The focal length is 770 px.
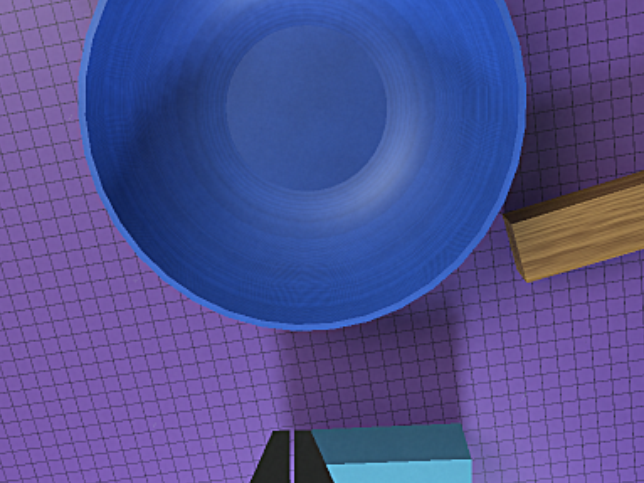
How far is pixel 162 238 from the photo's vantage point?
34.9 centimetres

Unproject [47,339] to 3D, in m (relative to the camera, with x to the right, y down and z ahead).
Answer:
(-0.148, 0.053, 0.409)

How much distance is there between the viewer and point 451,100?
0.353m

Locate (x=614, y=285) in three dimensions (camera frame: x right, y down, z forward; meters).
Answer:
(0.148, 0.022, 0.391)

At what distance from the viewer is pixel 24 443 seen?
42.5 centimetres

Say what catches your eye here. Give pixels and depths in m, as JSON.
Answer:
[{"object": "block", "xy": [591, 224], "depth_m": 0.360}, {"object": "bowl", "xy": [301, 105], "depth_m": 0.372}]

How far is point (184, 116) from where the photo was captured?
0.367 metres

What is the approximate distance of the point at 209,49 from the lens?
1.192ft

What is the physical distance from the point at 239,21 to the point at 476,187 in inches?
5.22

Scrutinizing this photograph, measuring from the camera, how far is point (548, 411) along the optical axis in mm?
409

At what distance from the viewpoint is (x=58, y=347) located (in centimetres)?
41.0

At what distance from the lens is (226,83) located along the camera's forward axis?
0.370 m
